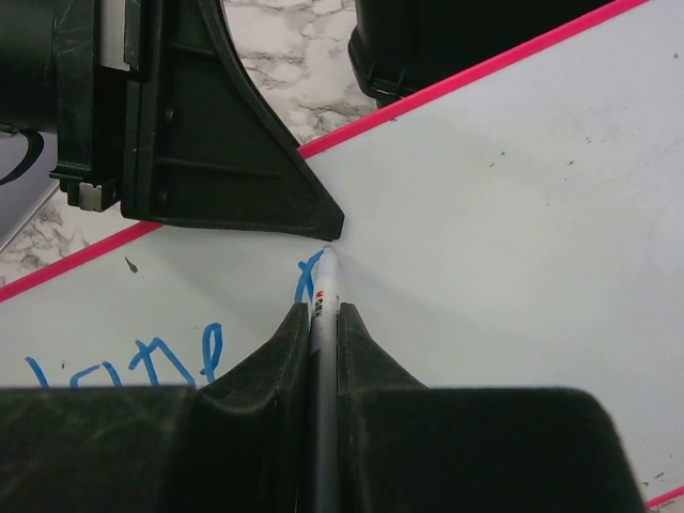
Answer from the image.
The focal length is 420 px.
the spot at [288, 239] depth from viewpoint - 7.4 in.
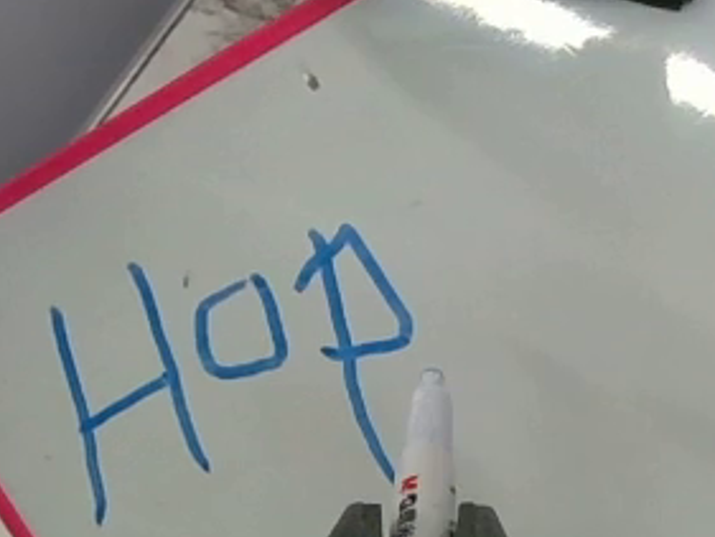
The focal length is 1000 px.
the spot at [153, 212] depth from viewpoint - 9.9 in.
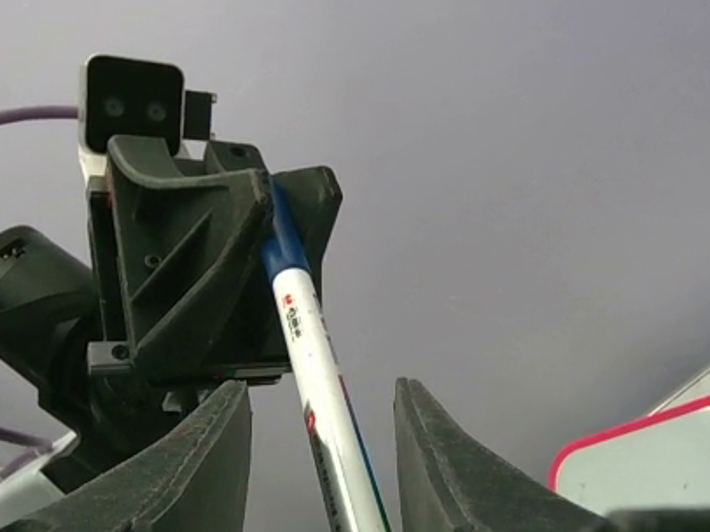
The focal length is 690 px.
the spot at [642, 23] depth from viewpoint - 26.4 in.
